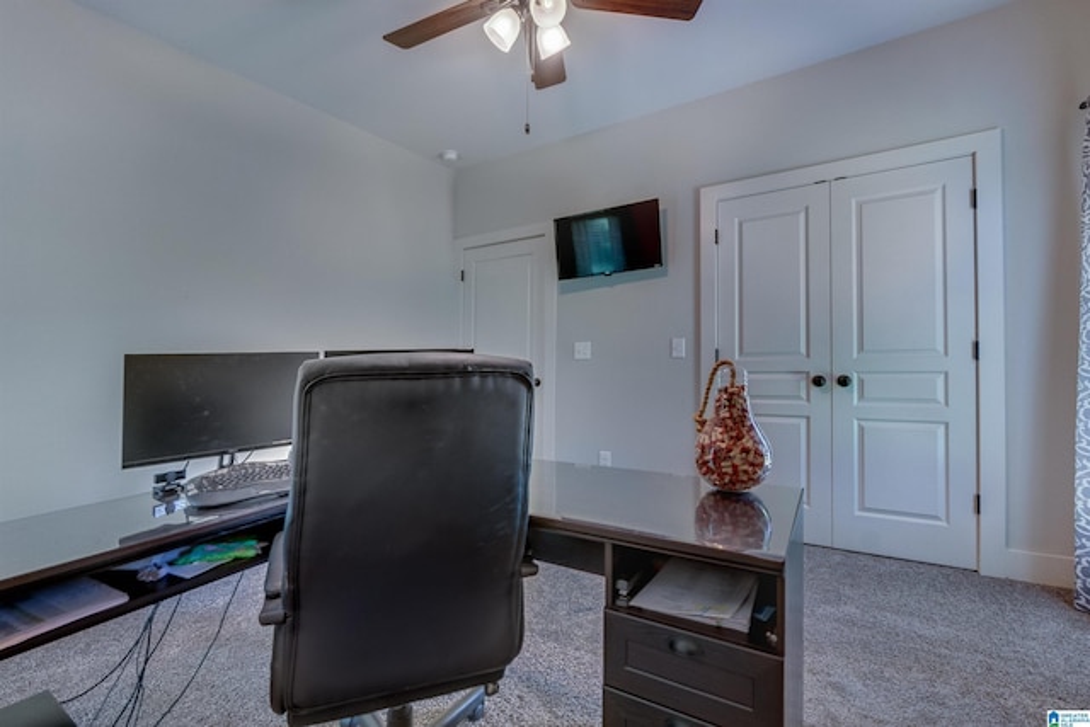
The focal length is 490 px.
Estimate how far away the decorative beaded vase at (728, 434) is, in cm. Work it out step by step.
Opposite edges: (714, 364), (756, 486)
Actual size ~ 32.9 cm
Size in pixels = sqrt((756 - 714)**2 + (486 - 364)**2) = 129 px
Distance = focal length * actual size / size in pixels = 490 * 32.9 / 129 = 125.0 cm
